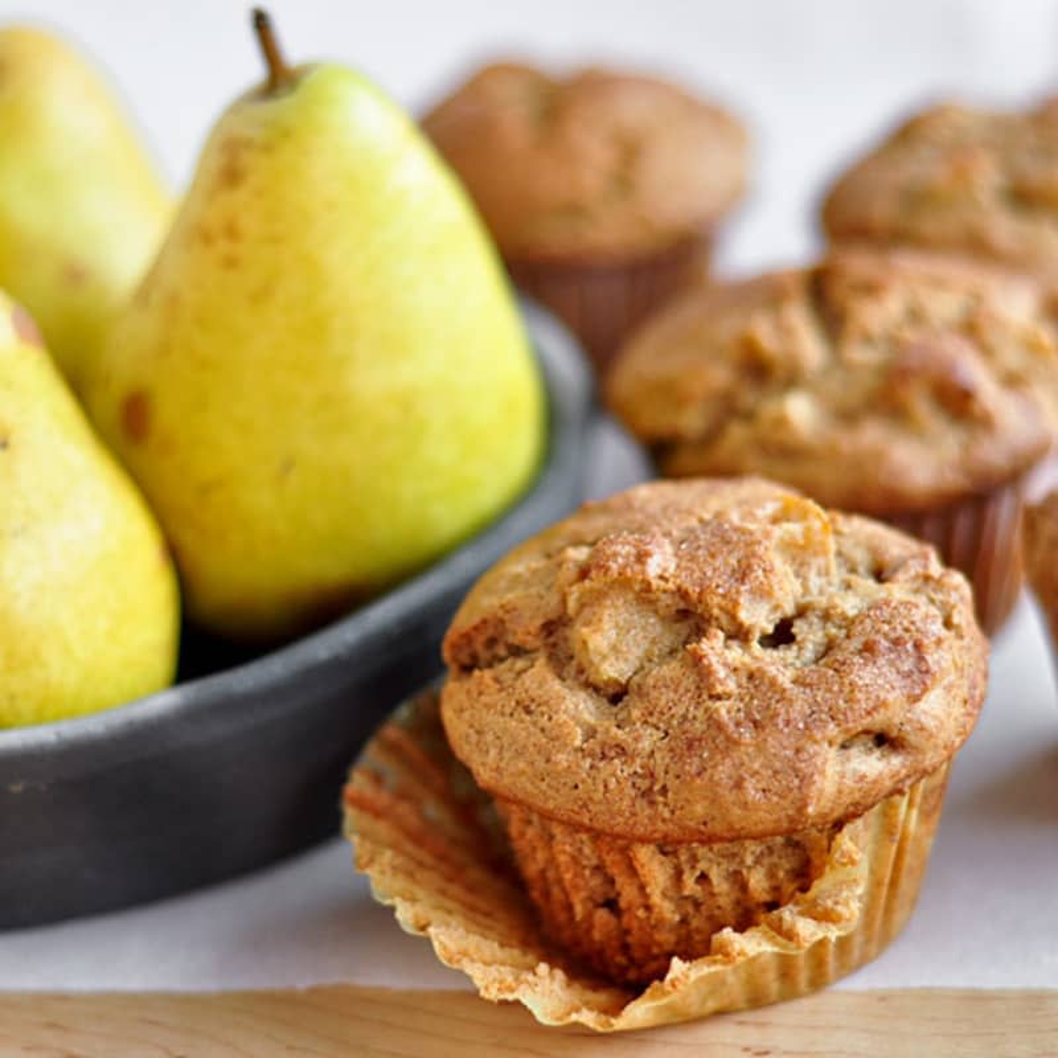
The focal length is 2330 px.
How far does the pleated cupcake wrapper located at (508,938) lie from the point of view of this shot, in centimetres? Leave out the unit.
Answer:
33.1
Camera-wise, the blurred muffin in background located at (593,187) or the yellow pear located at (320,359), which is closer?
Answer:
yellow pear
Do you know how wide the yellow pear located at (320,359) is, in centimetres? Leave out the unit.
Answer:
6.6
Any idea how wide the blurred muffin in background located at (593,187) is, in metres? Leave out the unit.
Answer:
0.066
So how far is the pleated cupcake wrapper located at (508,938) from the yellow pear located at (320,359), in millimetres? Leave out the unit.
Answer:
90
